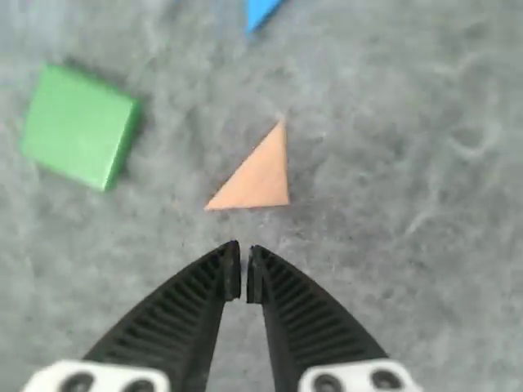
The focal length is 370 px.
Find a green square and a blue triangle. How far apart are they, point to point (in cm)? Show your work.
Green square: at (80, 122), depth ≈ 13.4 cm
Blue triangle: at (262, 11), depth ≈ 13.3 cm
Difference across the image ≈ 7.7 cm
Depth difference = 13.4 - 13.3 = 0.1 cm
Straight-line distance = √(difference across the image² + depth difference²) = √(7.7² + 0.1²) = 7.7 cm
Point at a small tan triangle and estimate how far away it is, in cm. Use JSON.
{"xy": [258, 183], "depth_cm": 15.7}
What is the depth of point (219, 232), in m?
0.162
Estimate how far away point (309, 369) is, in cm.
7.7
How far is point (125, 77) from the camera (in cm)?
14.1
